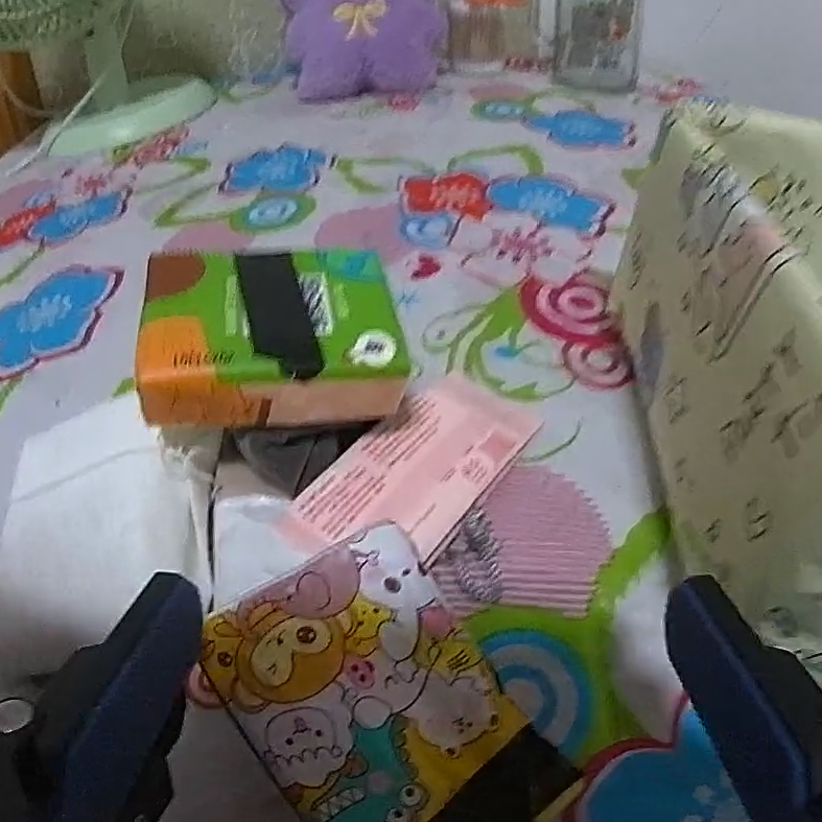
Someone ordered these by distance from the lens, farthest first: the pink packet located at (417,470), then the yellow cartoon tissue pack located at (396,736). Is that wrong or correct? correct
If this were one lens of a stereo pair, which would show the smaller disparity between left and right images: the yellow cartoon tissue pack located at (396,736) or the pink packet located at (417,470)? the pink packet
